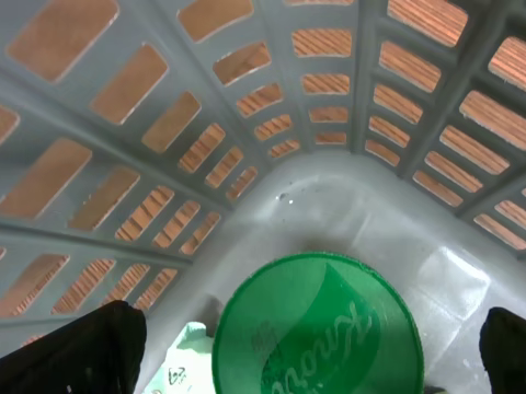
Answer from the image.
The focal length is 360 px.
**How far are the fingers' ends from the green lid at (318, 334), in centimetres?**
2cm.

